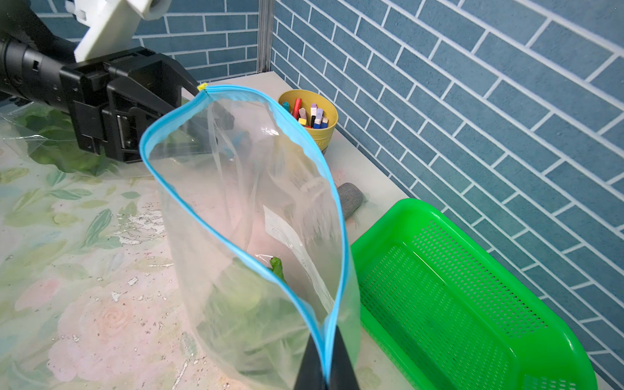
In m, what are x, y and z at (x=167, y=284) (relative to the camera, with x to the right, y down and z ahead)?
(-0.222, 0.129, 0.359)

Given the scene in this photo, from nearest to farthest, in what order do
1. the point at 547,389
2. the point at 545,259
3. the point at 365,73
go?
the point at 547,389 < the point at 545,259 < the point at 365,73

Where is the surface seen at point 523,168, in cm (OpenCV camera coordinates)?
(38.8, -4.6, 41.5)

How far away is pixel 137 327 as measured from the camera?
0.32 m

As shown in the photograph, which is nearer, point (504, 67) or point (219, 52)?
point (504, 67)

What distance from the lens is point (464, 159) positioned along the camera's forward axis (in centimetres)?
48.6

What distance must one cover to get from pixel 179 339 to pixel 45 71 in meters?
0.31

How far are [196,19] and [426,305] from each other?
2.717 ft

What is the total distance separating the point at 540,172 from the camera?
0.40m

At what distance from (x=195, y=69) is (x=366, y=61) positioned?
0.49 metres

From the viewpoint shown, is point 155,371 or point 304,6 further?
point 304,6

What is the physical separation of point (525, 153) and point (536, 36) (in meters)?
0.17

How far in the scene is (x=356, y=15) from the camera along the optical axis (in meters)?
0.54

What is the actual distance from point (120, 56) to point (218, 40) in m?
0.56

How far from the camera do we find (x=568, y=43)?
32.8cm

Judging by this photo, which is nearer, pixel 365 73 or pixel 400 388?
pixel 400 388

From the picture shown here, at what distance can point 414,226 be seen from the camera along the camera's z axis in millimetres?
472

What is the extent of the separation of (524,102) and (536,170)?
11.3 cm

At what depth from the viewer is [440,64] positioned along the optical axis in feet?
1.51

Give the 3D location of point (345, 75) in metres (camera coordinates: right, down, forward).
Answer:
(0.091, -0.293, 0.623)

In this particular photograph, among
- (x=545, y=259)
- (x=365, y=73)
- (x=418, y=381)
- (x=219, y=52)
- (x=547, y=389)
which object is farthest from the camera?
(x=219, y=52)

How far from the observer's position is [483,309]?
43.0 centimetres

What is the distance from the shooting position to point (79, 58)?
0.20 meters
